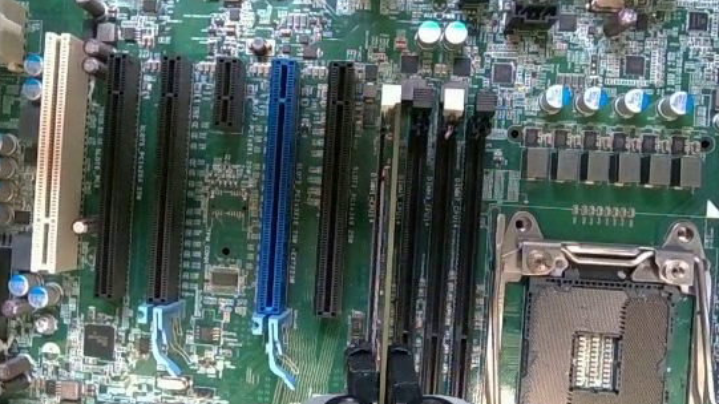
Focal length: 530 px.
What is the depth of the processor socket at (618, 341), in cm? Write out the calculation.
True span ≈ 7.6 cm
Edges: (486, 333), (710, 348)
Span in the image = sqrt((710 - 486)^2 + (348 - 333)^2) = 225 px
Distance = focal length * true span / span in the image = 530 * 7.6 / 225 = 17.9 cm
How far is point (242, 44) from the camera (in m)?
0.195
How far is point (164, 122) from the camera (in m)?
0.188
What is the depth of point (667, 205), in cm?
18.2
